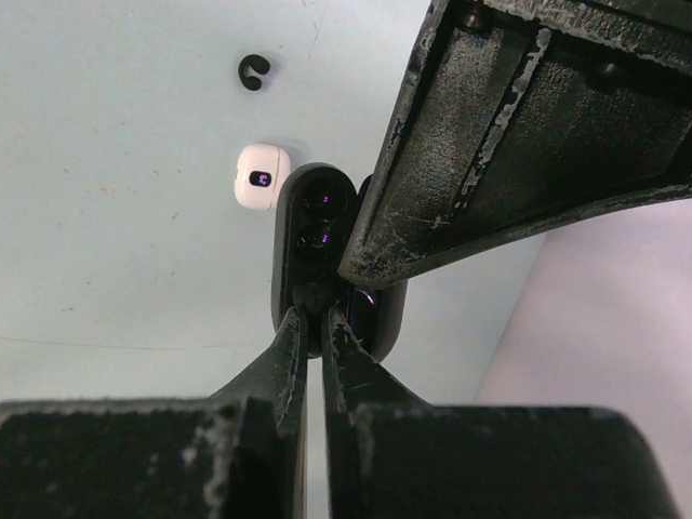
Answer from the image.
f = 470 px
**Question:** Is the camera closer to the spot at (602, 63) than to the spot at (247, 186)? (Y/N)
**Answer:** Y

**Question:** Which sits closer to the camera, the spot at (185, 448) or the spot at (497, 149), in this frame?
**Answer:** the spot at (185, 448)

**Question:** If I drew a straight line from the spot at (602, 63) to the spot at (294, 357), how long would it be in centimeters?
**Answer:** 8.7 centimetres

